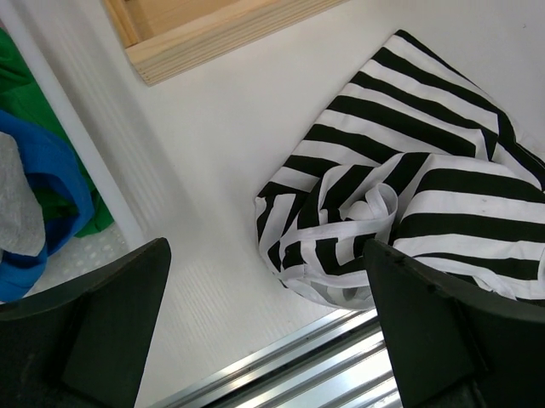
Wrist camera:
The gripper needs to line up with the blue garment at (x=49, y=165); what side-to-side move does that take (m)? 0.169 to the left
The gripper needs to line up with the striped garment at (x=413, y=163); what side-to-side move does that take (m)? 0.130 to the right
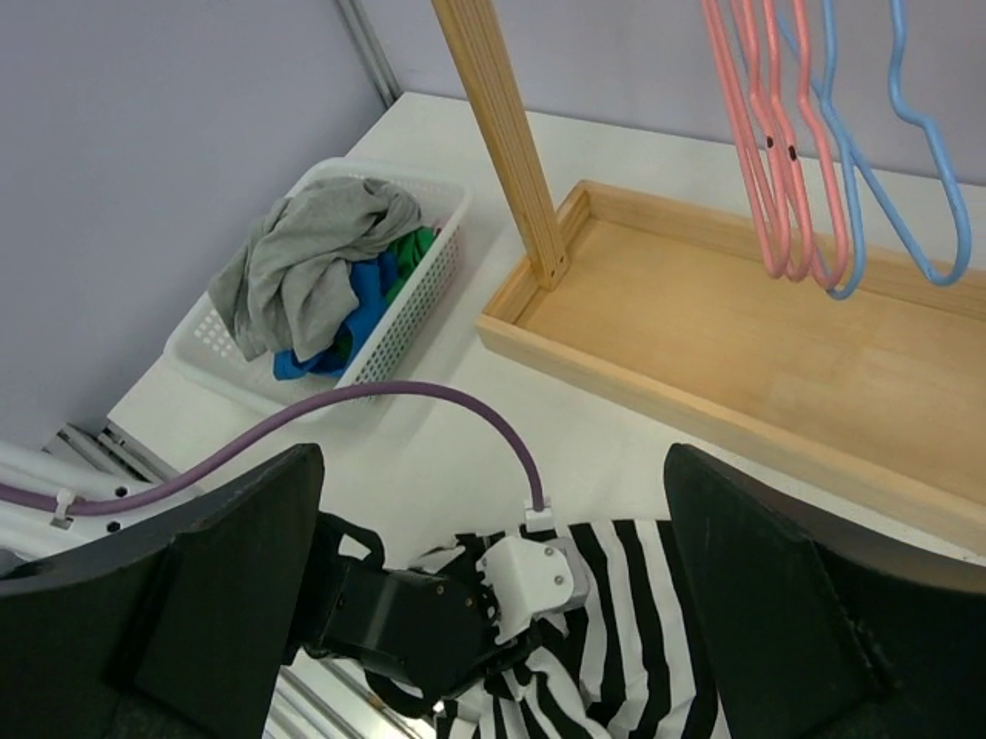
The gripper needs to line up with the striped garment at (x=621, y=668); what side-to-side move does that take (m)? 0.098 to the right
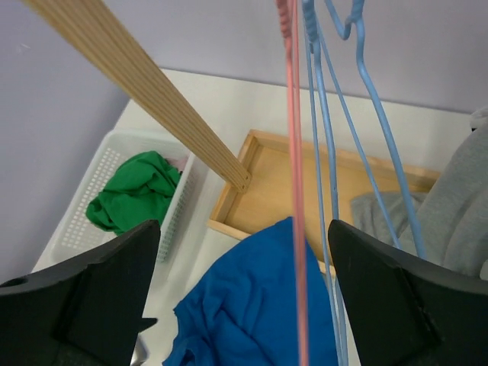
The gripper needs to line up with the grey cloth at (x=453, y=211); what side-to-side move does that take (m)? 0.275 to the right
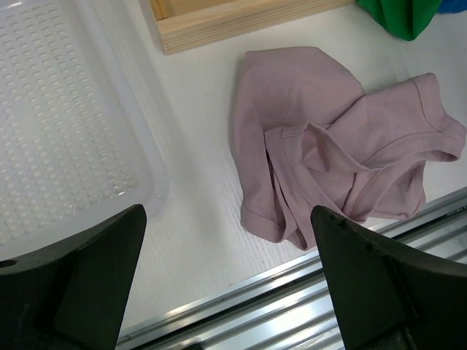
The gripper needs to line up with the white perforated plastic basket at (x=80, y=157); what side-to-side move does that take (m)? 0.184 to the left
